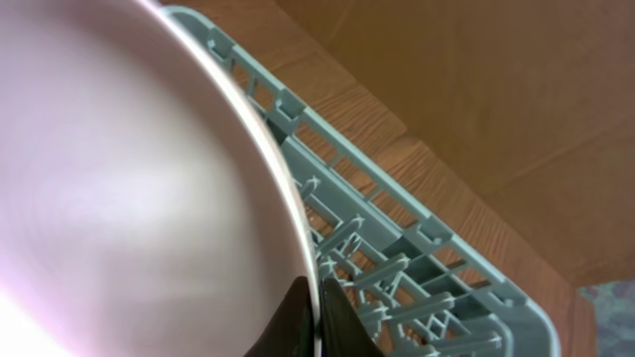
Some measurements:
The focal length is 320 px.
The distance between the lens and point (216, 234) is 12.0cm.
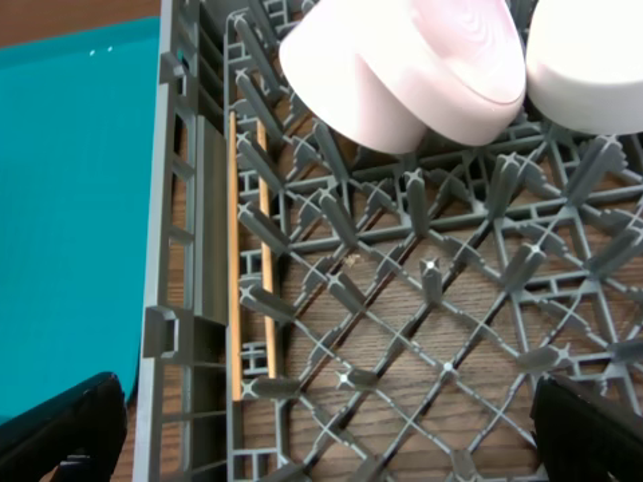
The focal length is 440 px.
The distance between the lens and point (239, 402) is 31.3cm.
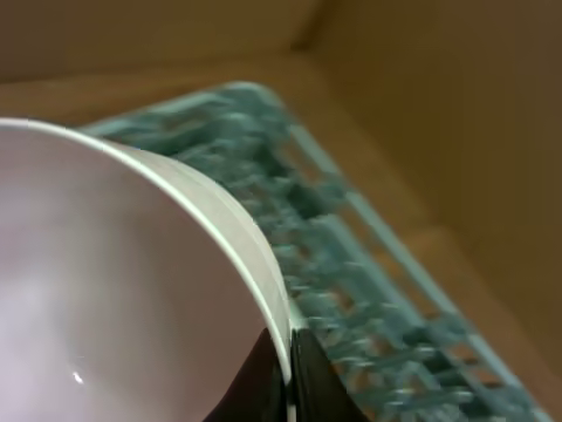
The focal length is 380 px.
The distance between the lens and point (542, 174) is 50.8cm.
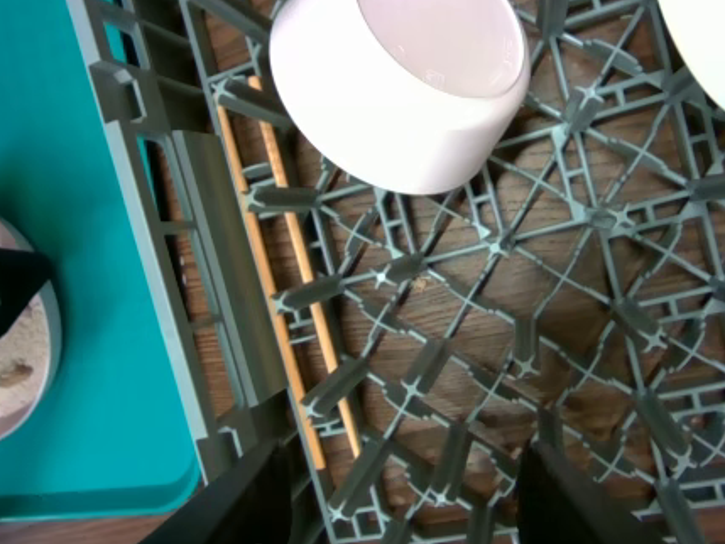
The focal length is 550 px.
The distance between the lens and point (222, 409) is 32.5cm.
